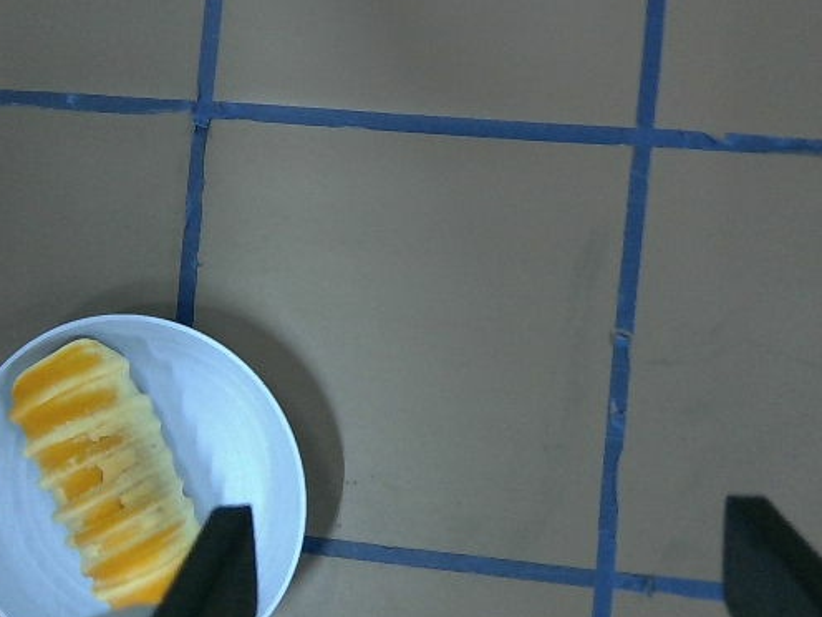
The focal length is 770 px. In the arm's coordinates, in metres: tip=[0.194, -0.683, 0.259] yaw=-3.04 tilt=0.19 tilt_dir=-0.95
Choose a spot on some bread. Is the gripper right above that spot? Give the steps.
Bread: pixel (98, 446)
Where the gripper would land: (499, 370)
Error right in the image ≈ -0.206 m
Error up in the image ≈ -0.033 m
Image right, in the arm's axes = (cos(yaw), sin(yaw)) = (cos(-3.04), sin(-3.04)) = (-0.995, -0.101)
Image up, in the arm's axes = (-sin(yaw), cos(yaw)) = (0.101, -0.995)
Move = error right × image right + error up × image up = -0.206 × (-0.995, -0.101) + (-0.033) × (0.101, -0.995) = (0.202, 0.054) m
New position = tip + move = (0.194, -0.683) + (0.202, 0.054) = (0.396, -0.629) m
Distance to move = √(0.202² + 0.054²) = 0.209 m
Lined up (within 0.02 m)? 0.209 ≥ 0.02, so no
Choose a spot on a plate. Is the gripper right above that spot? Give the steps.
Plate: pixel (227, 430)
Where the gripper would land: (499, 370)
Error right in the image ≈ -0.153 m
Error up in the image ≈ -0.033 m
Image right, in the arm's axes = (cos(yaw), sin(yaw)) = (cos(-3.04), sin(-3.04)) = (-0.995, -0.101)
Image up, in the arm's axes = (-sin(yaw), cos(yaw)) = (0.101, -0.995)
Move = error right × image right + error up × image up = -0.153 × (-0.995, -0.101) + (-0.033) × (0.101, -0.995) = (0.149, 0.048) m
New position = tip + move = (0.194, -0.683) + (0.149, 0.048) = (0.343, -0.635) m
Distance to move = √(0.149² + 0.048²) = 0.157 m
Lined up (within 0.02 m)? 0.157 ≥ 0.02, so no
